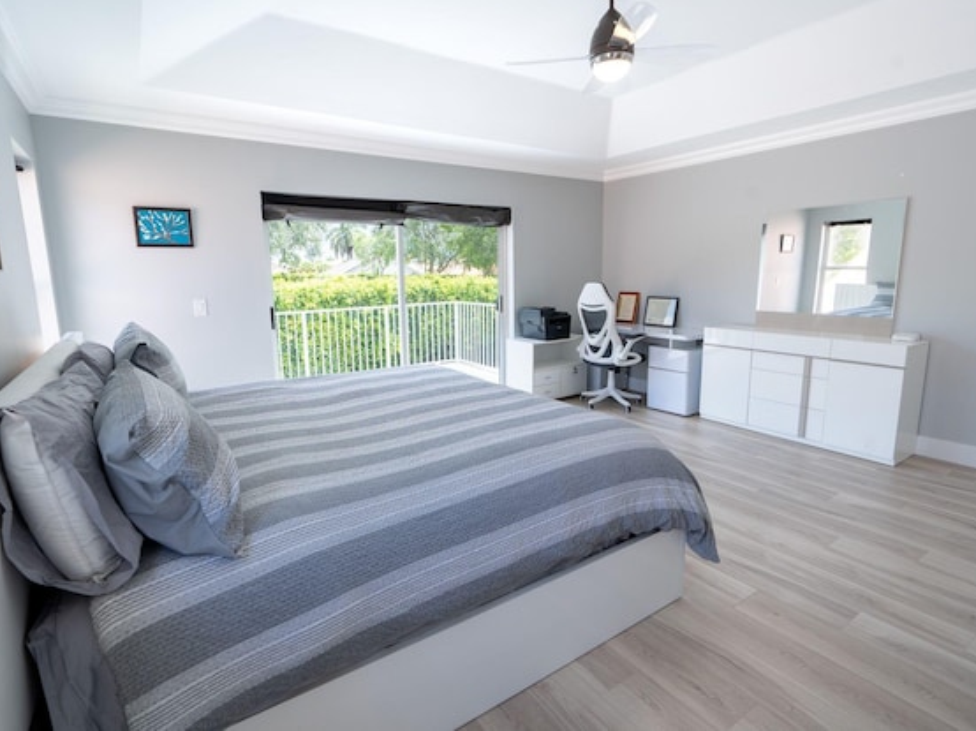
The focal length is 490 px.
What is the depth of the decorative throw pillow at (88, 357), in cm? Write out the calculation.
Edges: (64, 359), (113, 368)
Real span ≈ 19.6 cm
Span in the image = √((113 - 64)² + (368 - 359)²) = 50 px
Distance from the camera = focal length · real span / span in the image = 490 · 19.6 / 50 = 192.1 cm
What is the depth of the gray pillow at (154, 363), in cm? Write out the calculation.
Edges: (112, 349), (186, 382)
Real span ≈ 32.0 cm
Span in the image = √((186 - 112)² + (382 - 349)²) = 81 px
Distance from the camera = focal length · real span / span in the image = 490 · 32.0 / 81 = 193.6 cm
